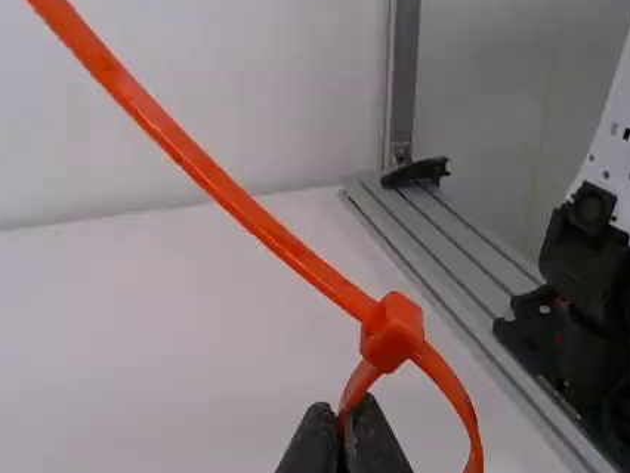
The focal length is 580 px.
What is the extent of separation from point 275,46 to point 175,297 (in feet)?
1.261

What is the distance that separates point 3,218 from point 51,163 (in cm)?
10.5

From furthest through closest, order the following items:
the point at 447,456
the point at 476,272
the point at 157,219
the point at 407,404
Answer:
1. the point at 157,219
2. the point at 476,272
3. the point at 407,404
4. the point at 447,456

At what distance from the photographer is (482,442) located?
1.538 feet

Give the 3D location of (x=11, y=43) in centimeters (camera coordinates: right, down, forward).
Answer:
(-37.7, -24.0, 71.9)

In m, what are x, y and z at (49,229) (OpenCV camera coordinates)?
(-0.370, -0.010, 0.820)

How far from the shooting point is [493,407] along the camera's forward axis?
0.501 m

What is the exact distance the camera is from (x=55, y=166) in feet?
2.644

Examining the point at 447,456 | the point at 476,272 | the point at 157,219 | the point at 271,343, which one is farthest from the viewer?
the point at 157,219

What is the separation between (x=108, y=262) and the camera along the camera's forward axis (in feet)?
2.414

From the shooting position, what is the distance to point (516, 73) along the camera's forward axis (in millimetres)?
917

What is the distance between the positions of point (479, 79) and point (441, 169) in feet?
0.582

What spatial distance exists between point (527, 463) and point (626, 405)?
8.8 cm

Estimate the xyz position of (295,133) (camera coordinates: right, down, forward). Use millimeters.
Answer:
(-30, -158, 883)

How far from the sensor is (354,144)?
92.1 cm

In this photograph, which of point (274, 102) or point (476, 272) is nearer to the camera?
point (476, 272)

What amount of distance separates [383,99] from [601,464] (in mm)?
612

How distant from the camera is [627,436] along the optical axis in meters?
0.416

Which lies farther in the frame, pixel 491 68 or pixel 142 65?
pixel 491 68

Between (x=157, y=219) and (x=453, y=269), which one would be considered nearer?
(x=453, y=269)

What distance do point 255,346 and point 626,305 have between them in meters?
0.344

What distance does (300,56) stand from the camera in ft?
2.725

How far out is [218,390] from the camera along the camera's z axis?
0.531 meters
